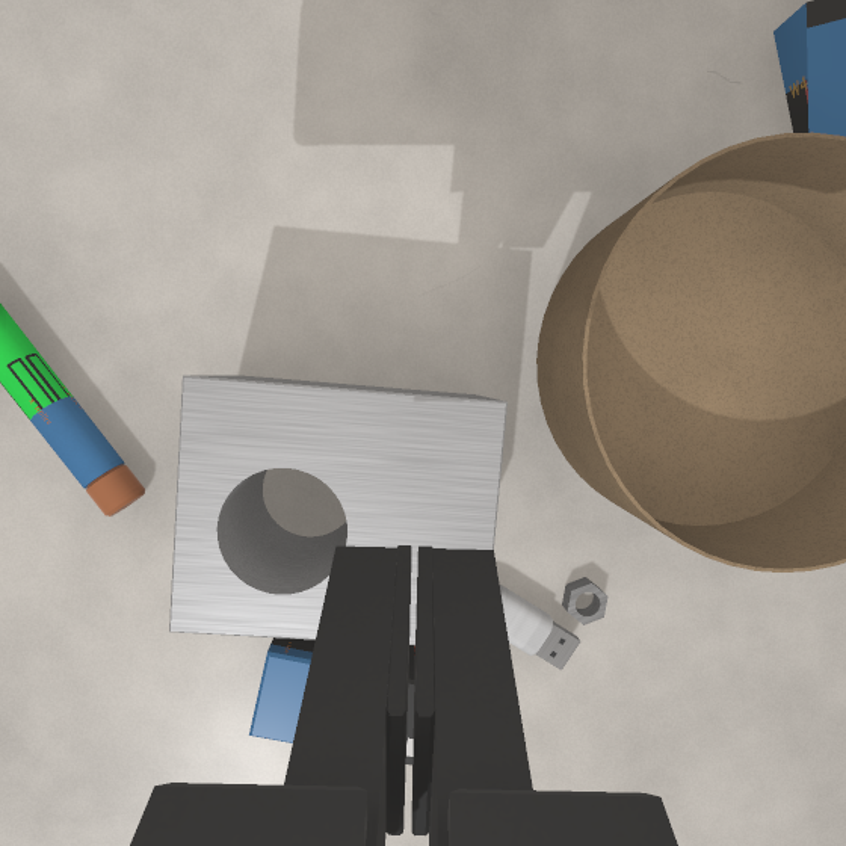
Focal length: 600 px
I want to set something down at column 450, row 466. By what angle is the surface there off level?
Approximately 0°.
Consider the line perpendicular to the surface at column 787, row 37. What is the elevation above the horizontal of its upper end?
Approximately 0°.
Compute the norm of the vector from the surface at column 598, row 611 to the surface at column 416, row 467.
Approximately 3.8 inches.
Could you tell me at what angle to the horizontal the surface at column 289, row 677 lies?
Approximately 0°.
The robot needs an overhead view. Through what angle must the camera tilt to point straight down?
Approximately 6°.
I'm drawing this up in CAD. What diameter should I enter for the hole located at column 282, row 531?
Approximately 1.2 inches.
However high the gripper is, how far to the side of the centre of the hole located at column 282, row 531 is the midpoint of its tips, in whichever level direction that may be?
Approximately 1.2 inches.
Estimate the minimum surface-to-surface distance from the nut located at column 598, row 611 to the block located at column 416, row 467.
Approximately 1.4 inches.
